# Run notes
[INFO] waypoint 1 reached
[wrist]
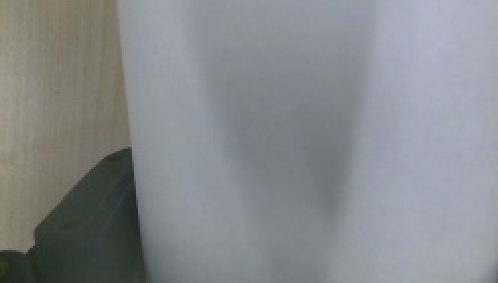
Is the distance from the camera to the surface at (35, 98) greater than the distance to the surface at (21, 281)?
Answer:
yes
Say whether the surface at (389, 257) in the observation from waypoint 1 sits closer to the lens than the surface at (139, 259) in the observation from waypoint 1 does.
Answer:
yes
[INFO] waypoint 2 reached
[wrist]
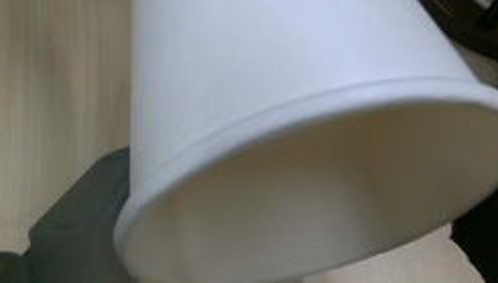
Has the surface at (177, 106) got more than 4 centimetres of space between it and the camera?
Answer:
yes
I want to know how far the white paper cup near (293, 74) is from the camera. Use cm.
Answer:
5.3 centimetres
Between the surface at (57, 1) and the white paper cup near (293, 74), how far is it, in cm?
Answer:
20.1 centimetres
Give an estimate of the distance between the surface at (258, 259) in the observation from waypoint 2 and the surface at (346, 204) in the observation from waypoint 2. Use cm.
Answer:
2.1 centimetres
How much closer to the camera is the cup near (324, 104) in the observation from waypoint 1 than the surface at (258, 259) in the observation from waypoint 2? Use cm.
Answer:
3.4 centimetres
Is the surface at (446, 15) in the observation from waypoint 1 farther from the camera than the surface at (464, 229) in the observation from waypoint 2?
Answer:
no
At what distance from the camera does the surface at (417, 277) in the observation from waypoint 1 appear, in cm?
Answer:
6.1 centimetres
